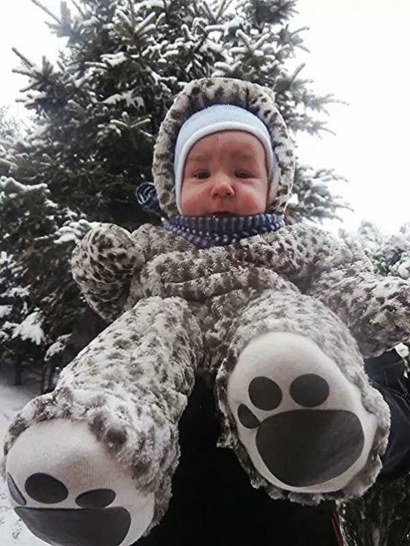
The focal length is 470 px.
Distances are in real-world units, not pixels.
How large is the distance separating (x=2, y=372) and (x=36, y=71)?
10.8ft

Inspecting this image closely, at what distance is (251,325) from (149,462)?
23 centimetres

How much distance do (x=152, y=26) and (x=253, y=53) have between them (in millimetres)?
678

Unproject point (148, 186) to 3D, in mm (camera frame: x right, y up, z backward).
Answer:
(-162, 246, -1332)

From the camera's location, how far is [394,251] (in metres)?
3.02

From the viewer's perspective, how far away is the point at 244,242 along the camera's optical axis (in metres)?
0.95

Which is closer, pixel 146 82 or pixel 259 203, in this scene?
pixel 259 203

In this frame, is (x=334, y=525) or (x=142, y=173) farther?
(x=142, y=173)

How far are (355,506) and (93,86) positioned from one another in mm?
3131

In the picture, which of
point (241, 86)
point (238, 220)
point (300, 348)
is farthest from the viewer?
point (241, 86)

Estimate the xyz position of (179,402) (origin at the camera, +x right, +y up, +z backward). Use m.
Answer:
(-0.04, -0.19, -0.67)

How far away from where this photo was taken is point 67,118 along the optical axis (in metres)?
3.35

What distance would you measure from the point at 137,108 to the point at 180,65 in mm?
521

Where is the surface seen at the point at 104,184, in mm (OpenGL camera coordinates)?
(-667, 590, -3098)

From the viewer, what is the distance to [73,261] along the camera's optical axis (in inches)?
41.1

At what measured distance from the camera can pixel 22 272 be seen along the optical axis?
3082mm

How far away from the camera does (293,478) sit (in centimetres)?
54

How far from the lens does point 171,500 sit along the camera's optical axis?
2.61 ft

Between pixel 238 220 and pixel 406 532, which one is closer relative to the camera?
pixel 238 220

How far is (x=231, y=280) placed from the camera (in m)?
0.87

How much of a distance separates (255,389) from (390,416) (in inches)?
9.6

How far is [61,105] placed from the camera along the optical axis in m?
3.32

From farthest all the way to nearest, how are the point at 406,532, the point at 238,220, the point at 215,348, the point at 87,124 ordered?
the point at 87,124 > the point at 406,532 > the point at 238,220 > the point at 215,348
